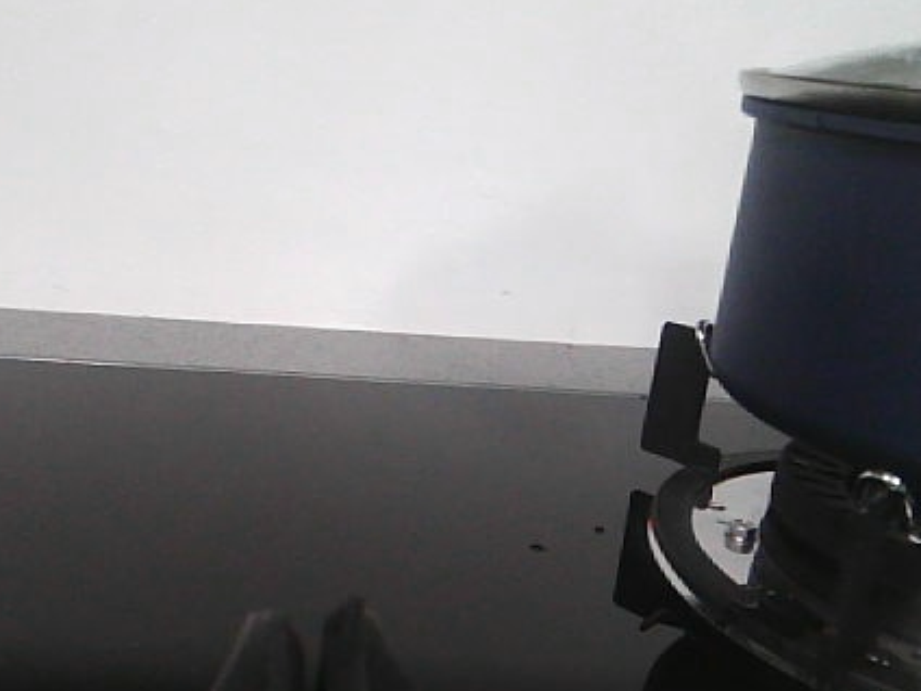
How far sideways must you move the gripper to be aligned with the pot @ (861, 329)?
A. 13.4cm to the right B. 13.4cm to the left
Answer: A
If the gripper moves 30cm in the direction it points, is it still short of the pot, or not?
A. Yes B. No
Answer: B
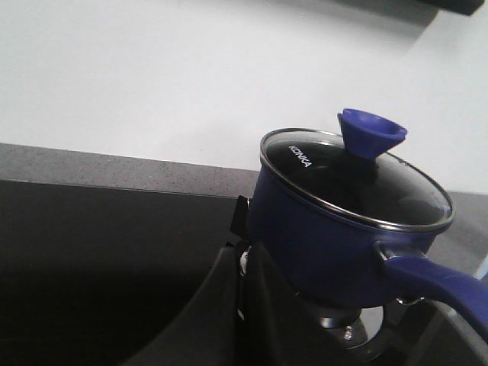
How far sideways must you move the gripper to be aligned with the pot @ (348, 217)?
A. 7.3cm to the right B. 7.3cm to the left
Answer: A
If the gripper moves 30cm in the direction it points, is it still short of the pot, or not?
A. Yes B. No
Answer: B
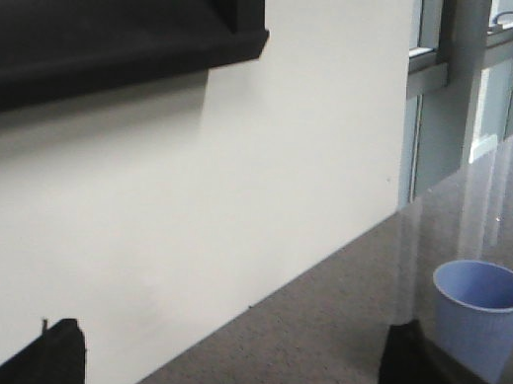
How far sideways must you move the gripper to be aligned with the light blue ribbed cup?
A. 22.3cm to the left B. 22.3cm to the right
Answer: B
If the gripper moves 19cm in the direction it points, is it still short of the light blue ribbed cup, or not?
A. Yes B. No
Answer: A
